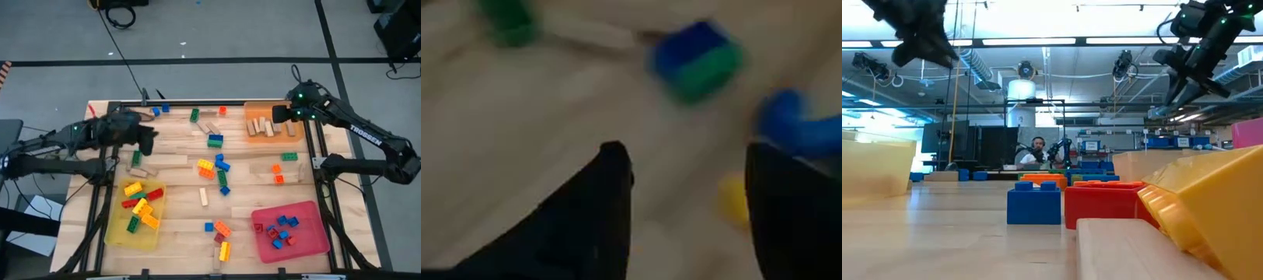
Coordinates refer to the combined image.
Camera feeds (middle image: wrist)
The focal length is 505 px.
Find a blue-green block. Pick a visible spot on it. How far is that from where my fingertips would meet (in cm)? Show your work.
Where the fingertips would meet: pixel (693, 170), depth ≈ 11.0 cm
Blue-green block: pixel (693, 58), depth ≈ 40.6 cm
Forward = object depth − fingertip depth = 40.6 − 11.0 = 29.6 cm
Right of the fingertips ≈ 2.8 cm
Down from the fingertips ≈ -3.8 cm
Straight-line distance = √(forward² + right² + down²) = √(29.6² + 2.8² + (-3.8)²) = 30.0 cm
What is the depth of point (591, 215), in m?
0.072
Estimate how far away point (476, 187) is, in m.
0.332
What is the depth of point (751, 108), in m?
0.428
